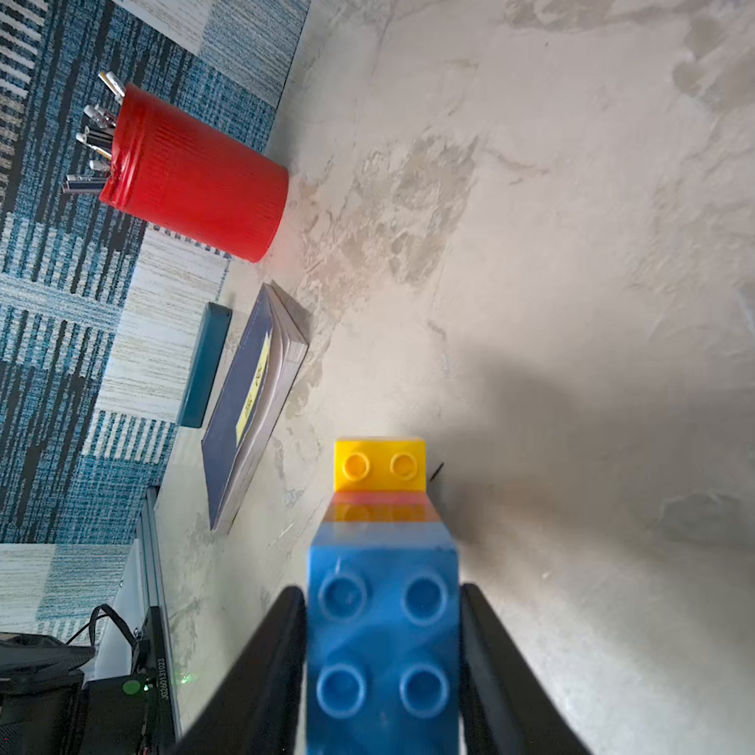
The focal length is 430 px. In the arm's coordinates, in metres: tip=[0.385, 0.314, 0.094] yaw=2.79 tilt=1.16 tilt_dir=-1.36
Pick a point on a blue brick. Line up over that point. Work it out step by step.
Blue brick: pixel (384, 570)
Spot straight below the gripper: (382, 616)
Error right in the image ≈ 0.014 m
Error up in the image ≈ 0.008 m
Image right, in the arm's axes = (cos(yaw), sin(yaw)) = (cos(2.79), sin(2.79)) = (-0.939, 0.344)
Image up, in the arm's axes = (-sin(yaw), cos(yaw)) = (-0.344, -0.939)
Move = error right × image right + error up × image up = 0.014 × (-0.939, 0.344) + 0.008 × (-0.344, -0.939) = (-0.016, -0.003) m
Target = tip + move = (0.385, 0.314) + (-0.016, -0.003) = (0.369, 0.311) m
Distance to move = √((-0.016)² + (-0.003)²) = 0.016 m
Already lined up (within 0.02 m)? 0.016 < 0.02, so yes
